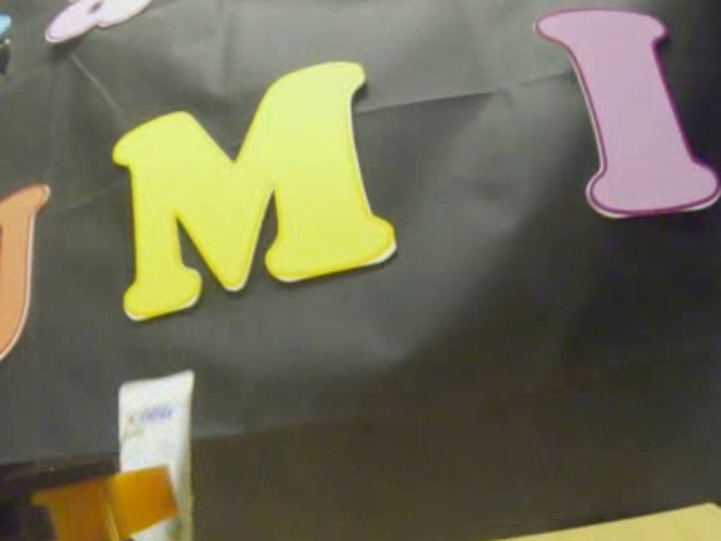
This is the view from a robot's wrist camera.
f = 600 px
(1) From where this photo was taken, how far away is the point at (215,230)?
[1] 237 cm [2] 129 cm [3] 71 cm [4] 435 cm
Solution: [3]
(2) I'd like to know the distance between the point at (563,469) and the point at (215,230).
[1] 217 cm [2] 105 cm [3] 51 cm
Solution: [3]
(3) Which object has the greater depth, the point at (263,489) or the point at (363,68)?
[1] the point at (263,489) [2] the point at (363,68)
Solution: [2]
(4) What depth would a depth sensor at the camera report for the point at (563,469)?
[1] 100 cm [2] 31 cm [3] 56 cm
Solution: [3]
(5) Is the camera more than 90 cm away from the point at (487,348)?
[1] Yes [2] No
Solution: [2]
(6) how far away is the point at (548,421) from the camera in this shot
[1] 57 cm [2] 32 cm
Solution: [1]
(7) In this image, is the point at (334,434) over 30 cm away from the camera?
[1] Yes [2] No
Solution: [1]
